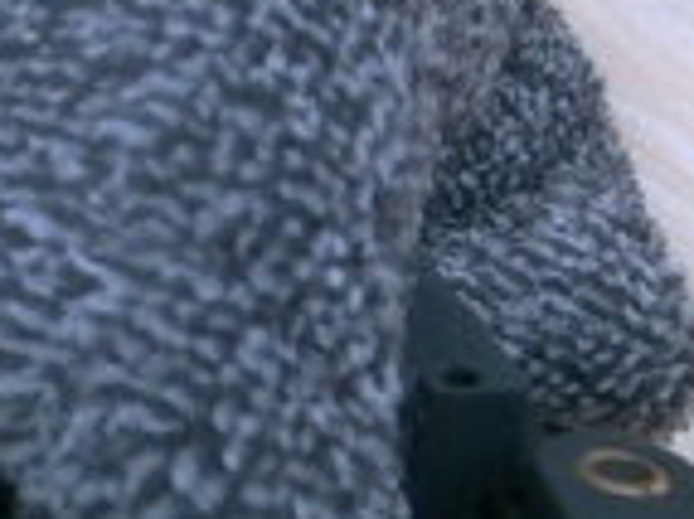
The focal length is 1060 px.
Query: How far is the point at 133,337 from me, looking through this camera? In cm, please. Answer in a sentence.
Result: Judging by eye, the point at 133,337 is 6.9 cm from the camera.
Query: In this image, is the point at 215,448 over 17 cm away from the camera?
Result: No
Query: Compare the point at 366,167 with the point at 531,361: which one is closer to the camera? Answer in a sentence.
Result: Comparing the point at 366,167 and the point at 531,361, the smaller distance from the camera belongs to the point at 366,167.
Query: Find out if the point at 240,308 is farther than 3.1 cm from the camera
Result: Yes
